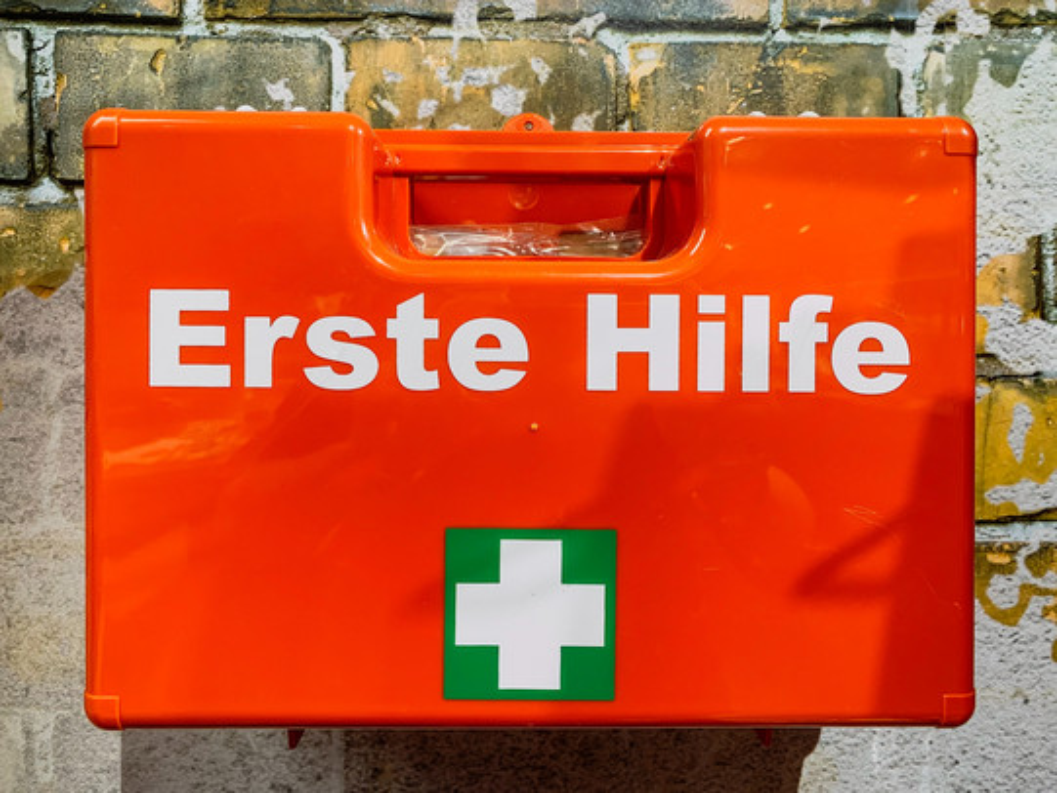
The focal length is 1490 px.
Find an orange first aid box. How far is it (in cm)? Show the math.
Pixel: (530, 424)
Edge pixels: (92, 424), (968, 424)
Apparent size = 968 - 92 = 876 px
Actual size ≈ 31.9 cm
Distance = focal length * actual size / apparent size = 1490 * 31.9 / 876 = 54.3 cm
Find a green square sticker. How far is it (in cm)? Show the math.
Pixel: (530, 614)
Edge pixels: (444, 663), (616, 565)
Apparent size = sqrt((616 - 444)^2 + (663 - 565)^2) = 198 px
Actual size ≈ 7.2 cm
Distance = focal length * actual size / apparent size = 1490 * 7.2 / 198 = 54.2 cm
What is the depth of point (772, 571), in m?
0.545
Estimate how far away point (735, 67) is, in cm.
71.7
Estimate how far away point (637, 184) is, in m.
0.615
